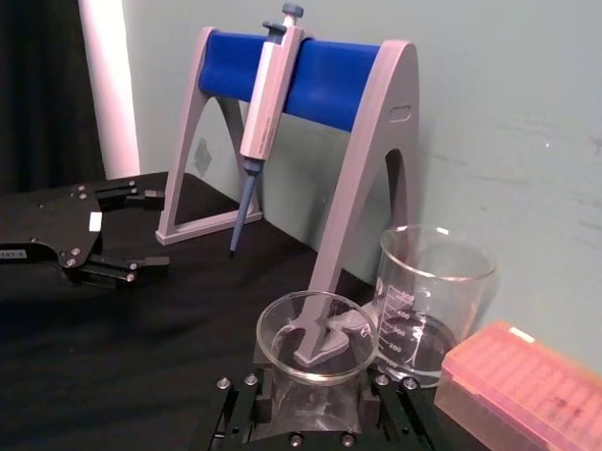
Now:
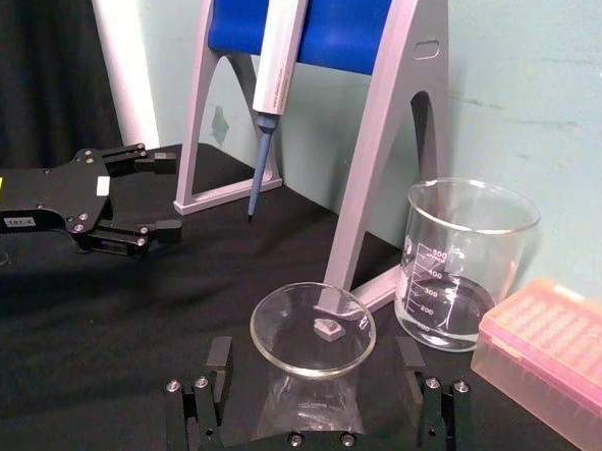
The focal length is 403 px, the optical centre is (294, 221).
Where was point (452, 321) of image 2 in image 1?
[418, 358]
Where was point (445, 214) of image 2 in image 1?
[414, 257]
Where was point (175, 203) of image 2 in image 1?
[157, 233]
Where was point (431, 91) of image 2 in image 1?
[403, 148]
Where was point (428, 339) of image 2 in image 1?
[395, 375]
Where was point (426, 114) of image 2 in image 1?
[398, 168]
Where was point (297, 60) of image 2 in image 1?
[283, 111]
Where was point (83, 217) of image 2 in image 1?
[75, 252]
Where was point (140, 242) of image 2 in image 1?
[129, 278]
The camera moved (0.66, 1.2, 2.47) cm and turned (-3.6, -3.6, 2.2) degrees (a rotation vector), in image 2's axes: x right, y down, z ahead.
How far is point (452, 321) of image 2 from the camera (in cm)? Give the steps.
Same point in image 1: (418, 358)
Lens distortion: small
Without the rotation = (418, 358) rotated by (3.6, 3.6, -2.2) degrees = (448, 328)
Shift in y = 328 - 321 = 7 px, too small to triangulate
Depth ≈ 31.1 cm
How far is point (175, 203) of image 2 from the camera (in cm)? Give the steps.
Same point in image 1: (157, 233)
Lens distortion: small
Without the rotation = (157, 233) rotated by (3.6, 3.6, -2.2) degrees = (185, 212)
Shift in x = 185 - 175 = 10 px
Pixels from centre = 185 - 294 = -109 px
Depth = (focal length * move right - pixels from centre * move ahead) / shift = (403 * 0.66 - (-109) * 2.47) / 10 = (265.98 - (-269.23)) / 10 = 535.21 / 10 = 53.5 cm
